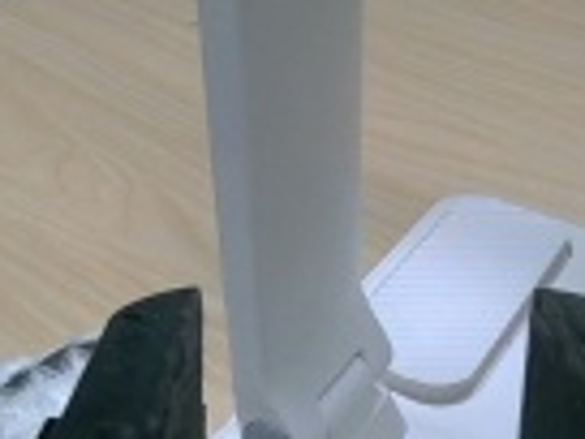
Please compute the straight-line distance between pixel (174, 15) and the lamp post at (277, 174). No need to be exact. Use a full sentence.
Answer: The estimated distance from the lamp post at (277, 174) to pixel (174, 15) is 0.36 meters.
The lamp post at (277, 174) is how far from the camera? No need to be exact. Use a full sentence.
Answer: Measured from the camera, the lamp post at (277, 174) is 0.15 meters away.
Range to pixel (449, 83)? No need to be exact. Use a full sentence.
Answer: From where the picture was taken, pixel (449, 83) is about 0.42 meters away.
Let me know whether pixel (557, 139) is farther from the camera than 0.75 meters. Yes or no?
Answer: no
Tell me the distance from the viewpoint to pixel (372, 83). No need to be exact. Use a full sentence.
Answer: Along the camera's viewing axis, pixel (372, 83) is 0.42 meters out.
Estimate the camera's range to pixel (174, 15). No need to be exact. Use a full sentence.
Answer: Pixel (174, 15) appears at a camera distance of 0.50 meters.
State how much farther from the camera pixel (565, 126) is than pixel (277, 260). No need to be exact. Use a full sentence.
Answer: The difference in camera distance, pixel (565, 126) minus pixel (277, 260), is 0.22 meters.
what depth is pixel (247, 66) at
No need to be exact. Use a full sentence.
Answer: Measured from the camera, pixel (247, 66) is 0.14 meters away.
